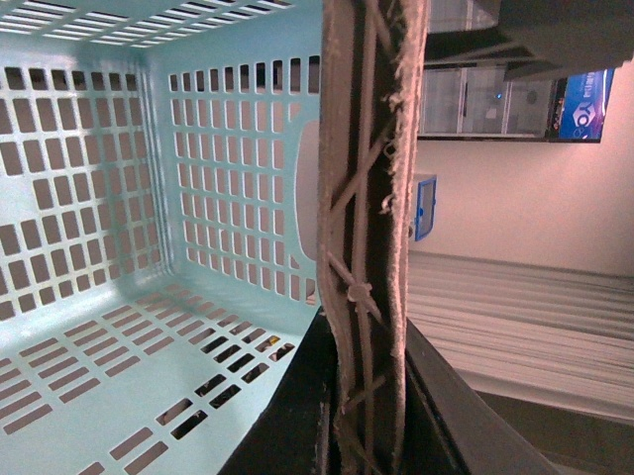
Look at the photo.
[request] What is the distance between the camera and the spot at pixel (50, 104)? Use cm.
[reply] around 27.3 centimetres
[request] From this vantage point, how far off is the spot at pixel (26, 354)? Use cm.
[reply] around 27.6 centimetres
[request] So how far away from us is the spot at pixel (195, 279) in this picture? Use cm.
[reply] around 36.7 centimetres
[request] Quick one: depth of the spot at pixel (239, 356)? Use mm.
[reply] around 290 millimetres
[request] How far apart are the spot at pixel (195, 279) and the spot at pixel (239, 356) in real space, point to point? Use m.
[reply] around 0.109 metres
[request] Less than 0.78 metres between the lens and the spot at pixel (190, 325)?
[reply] yep
